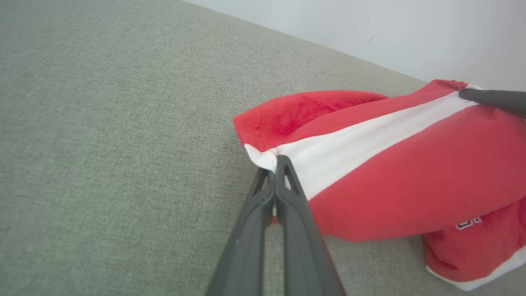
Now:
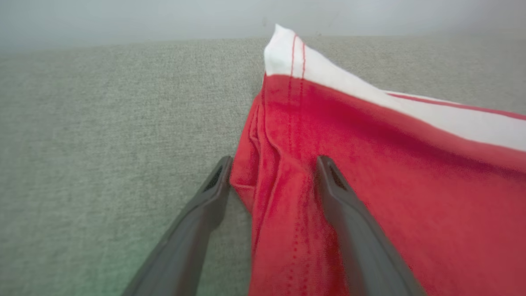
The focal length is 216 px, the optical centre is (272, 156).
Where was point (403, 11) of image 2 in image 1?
[398, 71]
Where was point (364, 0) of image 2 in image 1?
[375, 58]
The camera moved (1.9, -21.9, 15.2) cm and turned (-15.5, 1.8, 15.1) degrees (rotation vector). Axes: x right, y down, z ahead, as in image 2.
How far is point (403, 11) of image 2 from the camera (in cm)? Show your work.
In image 1: (398, 71)
Lens distortion: small
Without the rotation = (398, 71) rotated by (15.5, -1.8, -15.1) degrees = (372, -41)
Parallax in y = -41 − 11 = -52 px
Pixels from centre = -41 − 156 = -197 px
Depth = (focal length × move down − pixels from centre × move ahead) ÷ parallax = (216 × (-21.9) − (-197) × 15.2) ÷ (-52) = (-4730.4 − (-2994.4)) ÷ (-52) = -1736 ÷ (-52) = 33.4 cm
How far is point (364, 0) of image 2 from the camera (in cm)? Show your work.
In image 1: (375, 58)
Lens distortion: small
Without the rotation = (375, 58) rotated by (15.5, -1.8, -15.1) degrees = (344, -51)
Parallax in y = -51 − 0 = -51 px
Pixels from centre = -51 − 156 = -207 px
Depth = (focal length × move down − pixels from centre × move ahead) ÷ parallax = (216 × (-21.9) − (-207) × 15.2) ÷ (-51) = (-4730.4 − (-3146.4)) ÷ (-51) = -1584 ÷ (-51) = 31.1 cm
